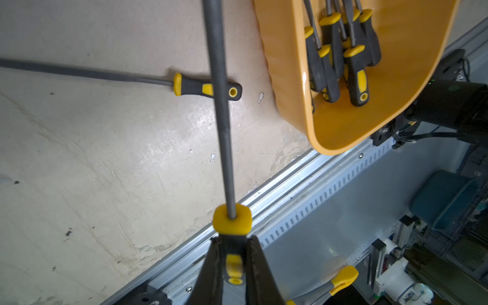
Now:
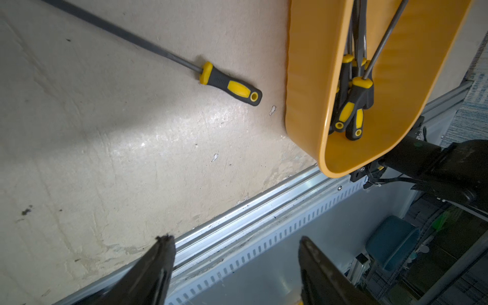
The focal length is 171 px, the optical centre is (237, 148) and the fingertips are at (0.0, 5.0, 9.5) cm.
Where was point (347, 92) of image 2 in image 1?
[343, 55]
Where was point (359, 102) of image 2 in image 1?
[358, 62]
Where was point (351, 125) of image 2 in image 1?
[354, 91]
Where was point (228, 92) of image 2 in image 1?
[205, 95]
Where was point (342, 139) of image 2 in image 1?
[347, 107]
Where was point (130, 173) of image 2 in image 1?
[139, 187]
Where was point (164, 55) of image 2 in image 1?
[133, 80]
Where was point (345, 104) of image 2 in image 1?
[343, 69]
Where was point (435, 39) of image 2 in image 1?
out of view
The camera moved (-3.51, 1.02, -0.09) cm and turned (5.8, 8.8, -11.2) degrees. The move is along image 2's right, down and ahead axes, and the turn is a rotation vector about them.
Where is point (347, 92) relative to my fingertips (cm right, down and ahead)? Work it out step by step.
In image 1: (343, 55)
Lens distortion: small
Corrected for the turn = (343, 55) rotated by (-5.8, -8.8, 11.2) degrees = (318, 100)
Disparity in x = 318 - 347 = -29 px
Pixels from centre = 318 - 237 = 81 px
Depth = (focal length * move right - pixels from centre * move ahead) / disparity = (171 * (-3.51) - 81 * (-0.09)) / (-29) = (-600.21 - (-7.29)) / (-29) = -592.92 / (-29) = 20.4 cm
Right of the camera ~ 13.2 cm
Down from the camera ~ -6.3 cm
From the fingertips = (right, down, depth) - fingertips = (13.2, -6.3, 20.4) - (0.0, 5.0, 9.5) = (13.2, -11.3, 10.9) cm
If I closed now, would that point be between the fingertips? no
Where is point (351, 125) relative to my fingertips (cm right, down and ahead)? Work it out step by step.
In image 1: (354, 91)
Lens distortion: small
Corrected for the turn = (354, 91) rotated by (-5.8, -8.8, 11.2) degrees = (323, 132)
Disparity in x = 323 - 351 = -28 px
Pixels from centre = 323 - 237 = 86 px
Depth = (focal length * move right - pixels from centre * move ahead) / disparity = (171 * (-3.51) - 86 * (-0.09)) / (-28) = (-600.21 - (-7.74)) / (-28) = -592.47 / (-28) = 21.2 cm
Right of the camera ~ 14.2 cm
Down from the camera ~ -2.6 cm
From the fingertips = (right, down, depth) - fingertips = (14.2, -2.6, 21.2) - (0.0, 5.0, 9.5) = (14.2, -7.6, 11.7) cm
If I closed now, would that point be between the fingertips? no
